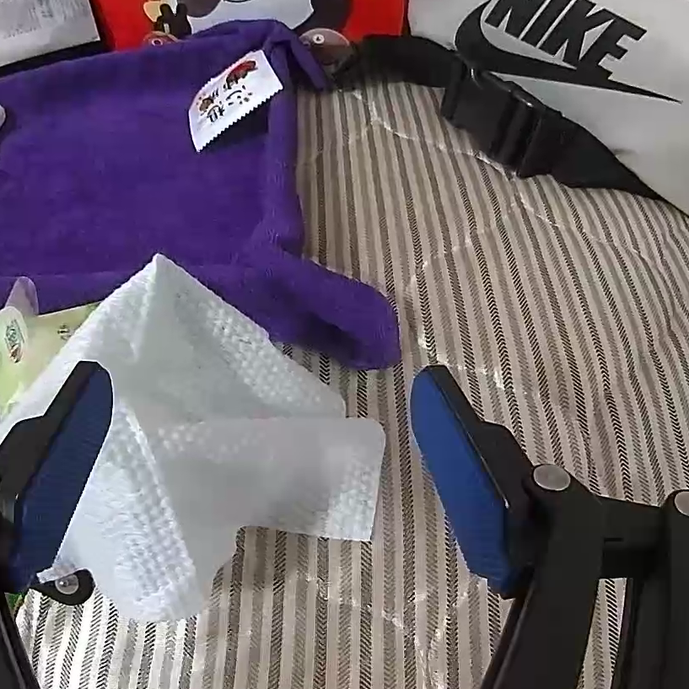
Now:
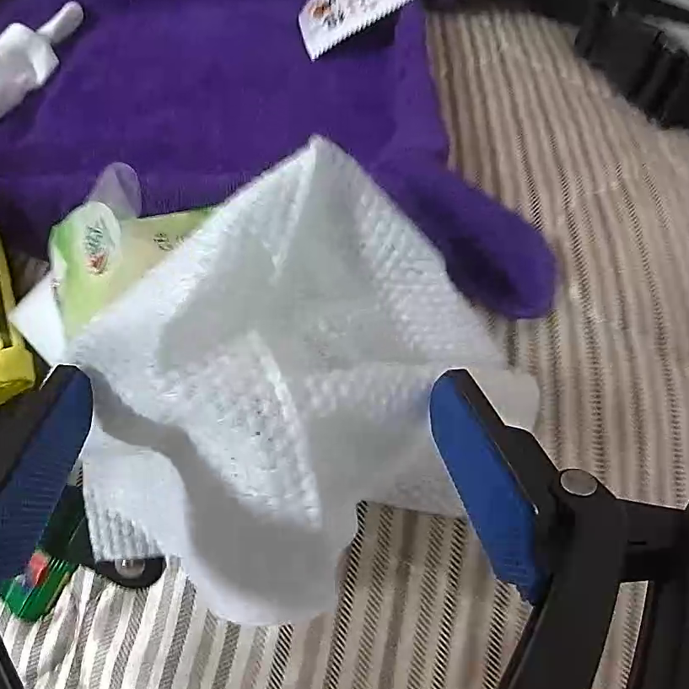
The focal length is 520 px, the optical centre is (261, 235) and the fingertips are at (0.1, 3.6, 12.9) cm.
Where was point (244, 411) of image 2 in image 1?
[114, 451]
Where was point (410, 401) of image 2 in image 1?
[250, 445]
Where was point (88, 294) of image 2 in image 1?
[10, 378]
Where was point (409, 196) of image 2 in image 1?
[258, 281]
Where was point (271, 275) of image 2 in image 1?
[130, 357]
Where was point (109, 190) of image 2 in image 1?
[18, 297]
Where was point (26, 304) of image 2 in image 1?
out of view
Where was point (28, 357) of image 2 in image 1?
out of view
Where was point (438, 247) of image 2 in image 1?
[278, 321]
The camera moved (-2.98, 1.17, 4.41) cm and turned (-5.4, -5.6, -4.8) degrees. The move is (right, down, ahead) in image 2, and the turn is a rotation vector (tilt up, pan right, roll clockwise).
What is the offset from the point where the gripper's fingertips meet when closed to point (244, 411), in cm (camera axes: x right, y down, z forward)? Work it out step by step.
Same point in image 1: (114, 451)
Lens distortion: too large to triangulate
Depth ~ 10.5 cm
Right of the camera ~ -0.4 cm
Down from the camera ~ 3.7 cm
From the fingertips = (right, down, depth) - fingertips = (-0.4, 3.7, 10.5) - (0.1, 3.6, 12.9) = (-0.5, 0.1, -2.4) cm
Between the fingers? yes
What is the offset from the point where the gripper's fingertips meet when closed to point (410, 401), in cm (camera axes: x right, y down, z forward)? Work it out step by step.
Same point in image 1: (250, 445)
Lens distortion: too large to triangulate
Depth ~ 11.6 cm
Right of the camera ~ 3.5 cm
Down from the camera ~ 3.9 cm
From the fingertips = (right, down, depth) - fingertips = (3.5, 3.9, 11.6) - (0.1, 3.6, 12.9) = (3.4, 0.3, -1.3) cm
Between the fingers? maybe
